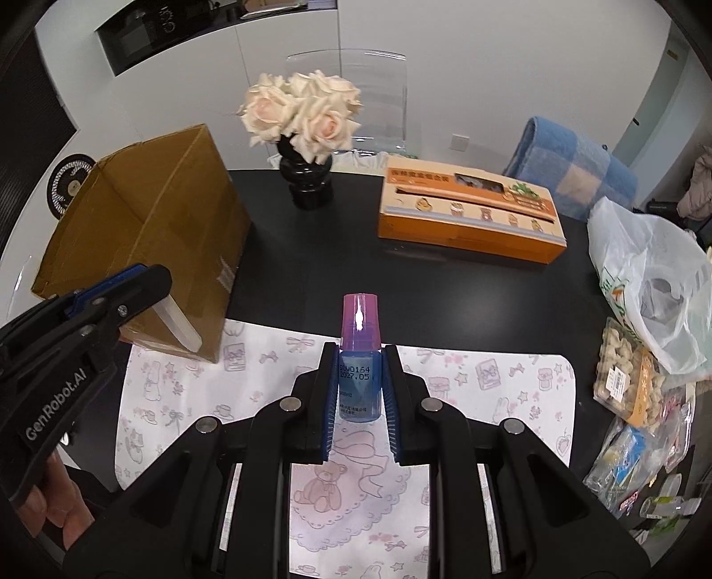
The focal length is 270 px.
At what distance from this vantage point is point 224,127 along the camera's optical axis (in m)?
1.152

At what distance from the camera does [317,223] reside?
1.553ft

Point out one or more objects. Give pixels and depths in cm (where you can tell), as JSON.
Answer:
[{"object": "patterned mat", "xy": [490, 388], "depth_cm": 34.7}, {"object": "plastic bag", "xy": [645, 285]}, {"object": "orange box", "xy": [467, 222], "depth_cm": 38.9}, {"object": "vase", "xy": [307, 187], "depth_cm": 44.3}, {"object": "cardboard box", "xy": [147, 231], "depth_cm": 21.3}]

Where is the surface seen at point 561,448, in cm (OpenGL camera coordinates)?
(33.3, -27.0, -29.0)

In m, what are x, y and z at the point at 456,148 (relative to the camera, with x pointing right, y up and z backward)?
(0.488, 0.651, -1.170)

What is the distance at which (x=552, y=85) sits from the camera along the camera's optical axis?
710 millimetres

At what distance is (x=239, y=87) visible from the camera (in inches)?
36.88

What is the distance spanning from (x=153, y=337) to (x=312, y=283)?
0.251 meters

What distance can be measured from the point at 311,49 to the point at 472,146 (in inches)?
33.75

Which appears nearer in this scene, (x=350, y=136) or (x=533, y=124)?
(x=350, y=136)

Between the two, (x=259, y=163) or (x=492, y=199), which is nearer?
(x=492, y=199)

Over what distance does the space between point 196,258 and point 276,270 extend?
148 mm

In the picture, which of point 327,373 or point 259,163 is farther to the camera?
point 259,163

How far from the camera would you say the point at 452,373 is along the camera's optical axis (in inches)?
14.16

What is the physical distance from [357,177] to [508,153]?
1.052 metres

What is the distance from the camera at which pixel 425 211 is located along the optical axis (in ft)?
1.294

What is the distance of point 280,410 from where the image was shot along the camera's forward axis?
7.4 cm

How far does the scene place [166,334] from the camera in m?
0.252
